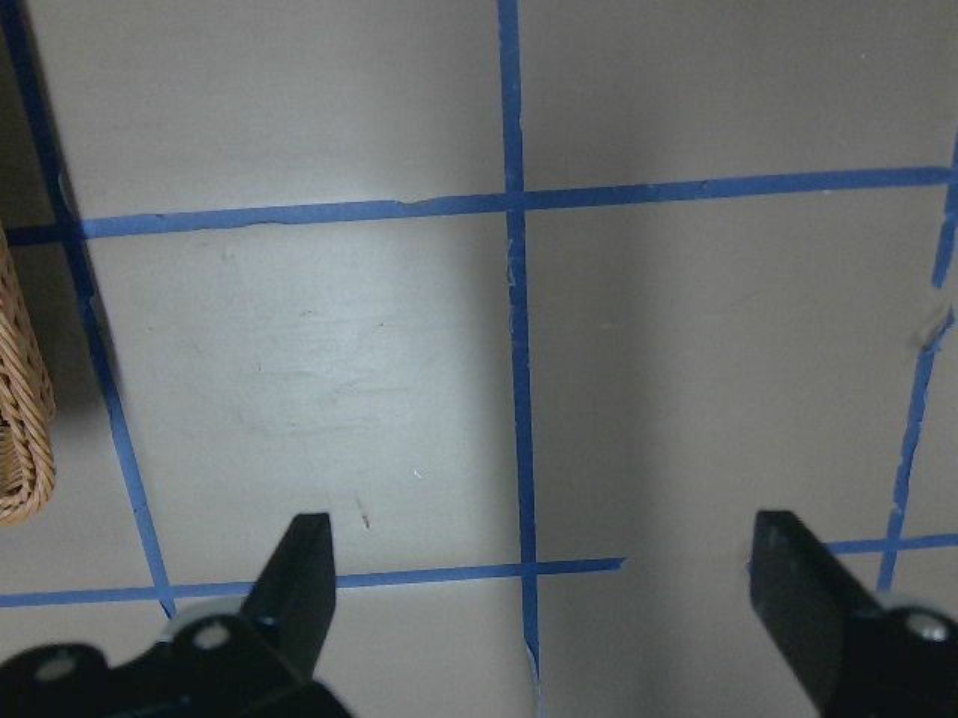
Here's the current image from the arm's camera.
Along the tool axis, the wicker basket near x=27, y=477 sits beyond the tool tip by 172 mm.
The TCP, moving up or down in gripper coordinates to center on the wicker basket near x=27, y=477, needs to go 59 mm down.
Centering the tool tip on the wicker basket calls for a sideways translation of 245 mm left.
